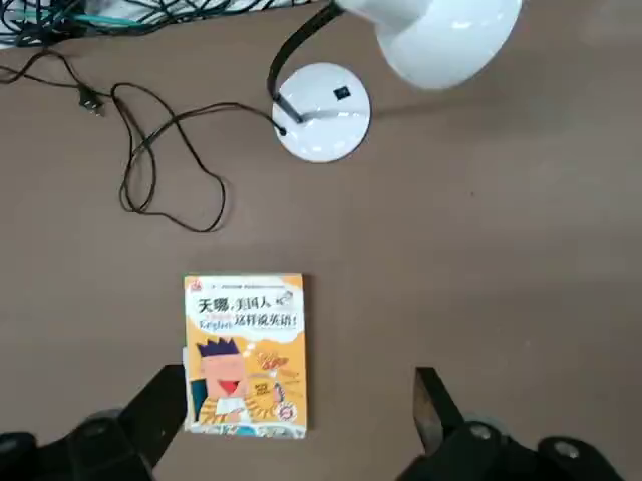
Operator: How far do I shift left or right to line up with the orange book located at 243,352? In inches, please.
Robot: 4.5 in left
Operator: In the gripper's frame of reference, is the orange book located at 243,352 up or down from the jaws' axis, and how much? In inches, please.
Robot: 6.1 in down
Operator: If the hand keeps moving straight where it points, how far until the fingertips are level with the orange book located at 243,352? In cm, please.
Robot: around 39.2 cm
